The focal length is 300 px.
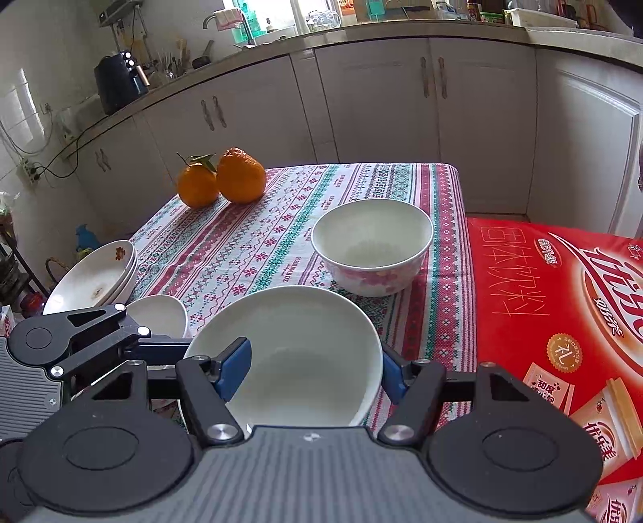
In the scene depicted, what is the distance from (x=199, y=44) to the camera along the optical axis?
1.197 m

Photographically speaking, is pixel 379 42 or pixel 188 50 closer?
pixel 379 42

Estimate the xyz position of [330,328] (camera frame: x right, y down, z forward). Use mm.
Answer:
(11, 28, 161)

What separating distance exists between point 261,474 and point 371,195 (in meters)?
0.408

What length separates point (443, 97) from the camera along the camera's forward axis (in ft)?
2.591

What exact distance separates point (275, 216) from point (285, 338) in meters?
0.283

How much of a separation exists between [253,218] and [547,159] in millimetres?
952

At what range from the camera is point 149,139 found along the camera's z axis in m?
1.167

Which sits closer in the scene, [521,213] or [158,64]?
[521,213]

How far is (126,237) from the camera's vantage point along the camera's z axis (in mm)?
1683

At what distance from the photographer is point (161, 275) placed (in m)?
0.377

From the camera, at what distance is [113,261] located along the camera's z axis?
0.399 metres

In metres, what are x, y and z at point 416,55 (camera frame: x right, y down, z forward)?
(0.335, -0.698, 0.716)

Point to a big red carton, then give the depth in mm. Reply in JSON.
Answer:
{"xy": [563, 302], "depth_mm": 217}

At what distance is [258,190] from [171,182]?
1113 mm

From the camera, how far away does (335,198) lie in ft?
1.405

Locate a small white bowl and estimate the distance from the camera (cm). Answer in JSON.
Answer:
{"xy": [161, 314], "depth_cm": 25.2}

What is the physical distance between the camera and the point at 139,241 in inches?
18.77

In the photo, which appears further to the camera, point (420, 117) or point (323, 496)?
point (420, 117)
